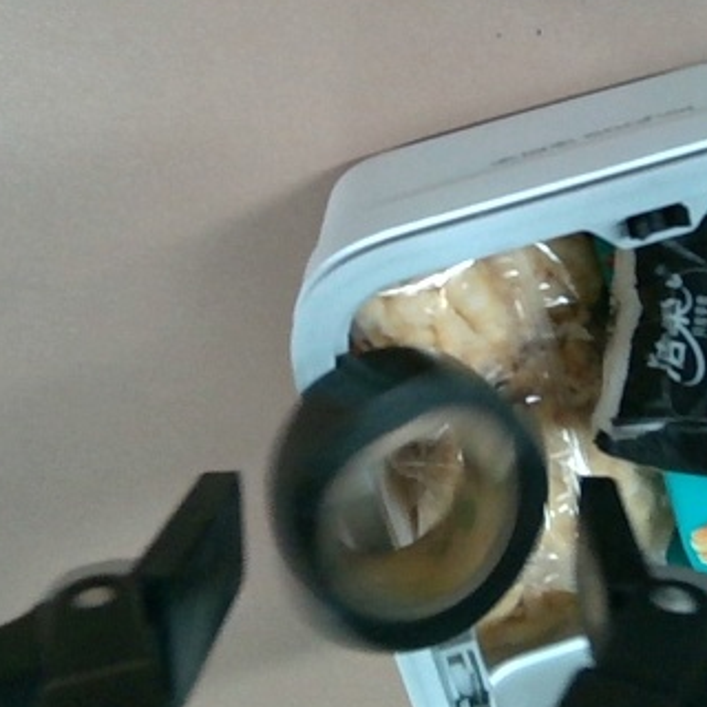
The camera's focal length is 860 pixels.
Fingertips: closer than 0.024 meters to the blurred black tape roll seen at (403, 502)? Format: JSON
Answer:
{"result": true}
